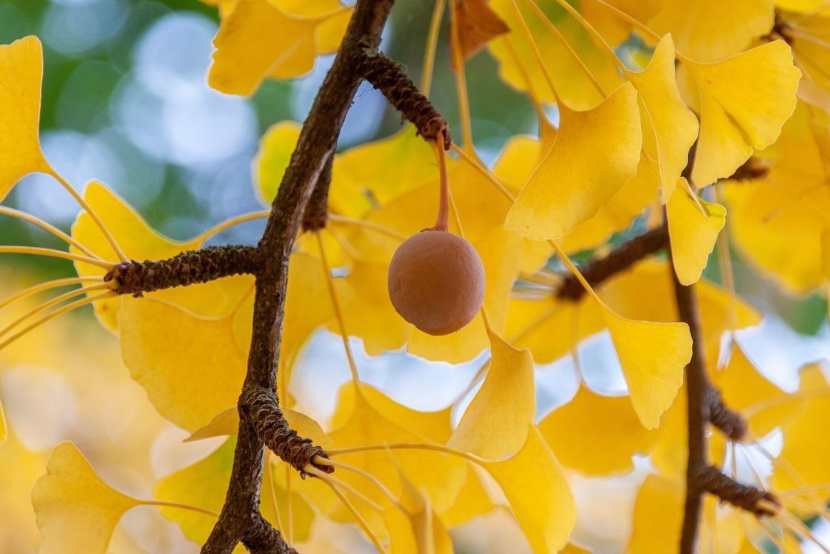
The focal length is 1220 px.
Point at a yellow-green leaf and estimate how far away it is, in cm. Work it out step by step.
Pixel: (666, 115)
Endpoints: (661, 40), (667, 199)
Apparent size = √((667 - 661)² + (199 - 40)²) = 159 px
Physical size ≈ 3.7 cm
Distance from the camera = focal length · physical size / apparent size = 1220 · 3.7 / 159 = 28.4 cm
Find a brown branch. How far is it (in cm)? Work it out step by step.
Pixel: (183, 269)
Endpoints: (105, 280), (258, 258)
Apparent size = √((258 - 105)² + (280 - 258)²) = 155 px
Physical size ≈ 4.0 cm
Distance from the camera = focal length · physical size / apparent size = 1220 · 4.0 / 155 = 31.5 cm
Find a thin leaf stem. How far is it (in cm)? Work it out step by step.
Pixel: (91, 214)
Endpoints: (51, 166), (128, 260)
Apparent size = √((128 - 51)² + (260 - 166)²) = 122 px
Physical size ≈ 3.4 cm
Distance from the camera = focal length · physical size / apparent size = 1220 · 3.4 / 122 = 34.0 cm
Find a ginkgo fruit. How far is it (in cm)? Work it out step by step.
Pixel: (437, 281)
Endpoints: (425, 230), (448, 334)
Apparent size = √((448 - 425)² + (334 - 230)²) = 107 px
Physical size ≈ 2.5 cm
Distance from the camera = focal length · physical size / apparent size = 1220 · 2.5 / 107 = 28.5 cm
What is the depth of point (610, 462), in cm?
41.0
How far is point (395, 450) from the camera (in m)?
0.352
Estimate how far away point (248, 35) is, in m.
0.355
